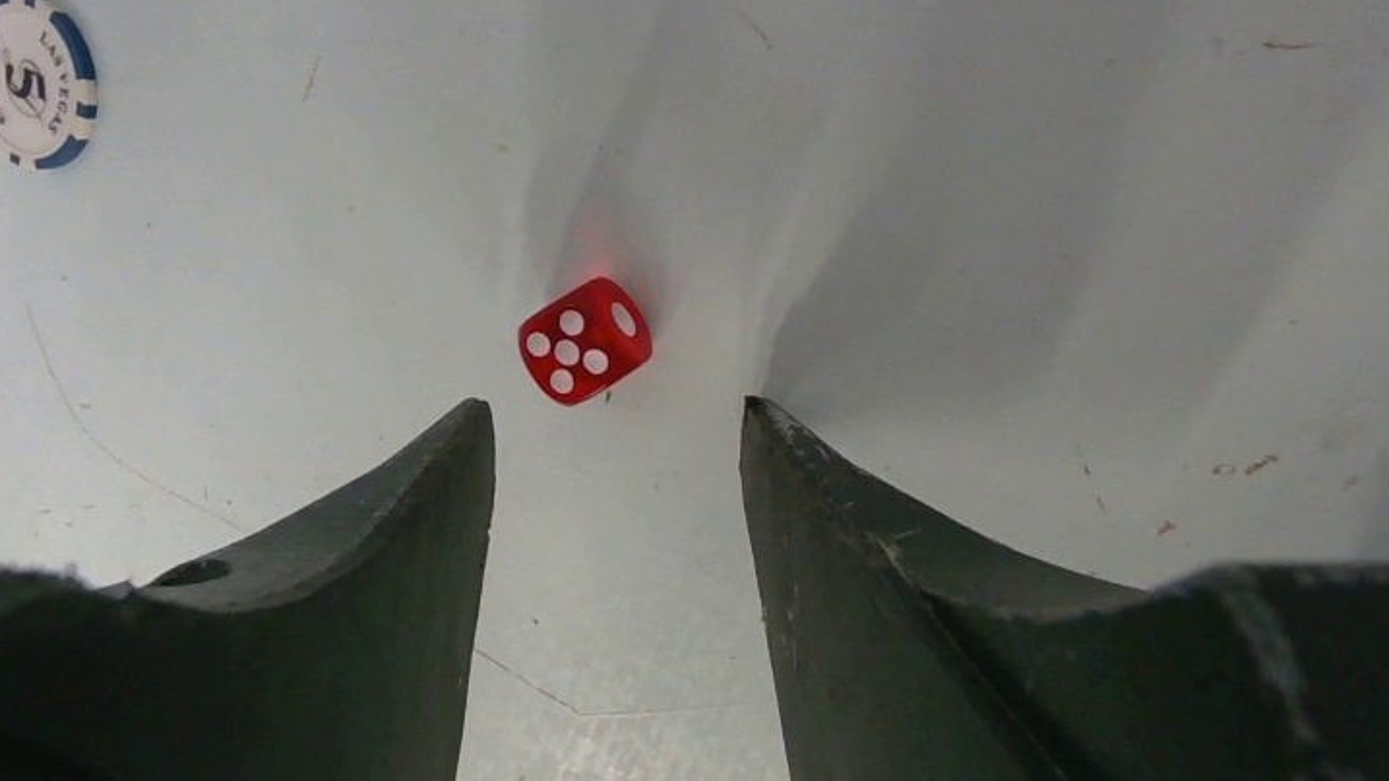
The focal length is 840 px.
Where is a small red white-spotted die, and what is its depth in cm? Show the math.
Position in the image: (586, 336)
Edges: (531, 375), (638, 309)
Span in the image = √((638 − 531)² + (375 − 309)²) = 126 px
Actual span ≈ 2.3 cm
Distance from the camera = focal length × actual span ÷ span in the image = 840 × 2.3 ÷ 126 = 15.3 cm
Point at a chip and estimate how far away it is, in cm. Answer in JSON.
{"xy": [33, 82], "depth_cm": 19.1}
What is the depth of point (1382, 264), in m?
0.12
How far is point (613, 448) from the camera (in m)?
0.16
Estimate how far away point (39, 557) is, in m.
0.23
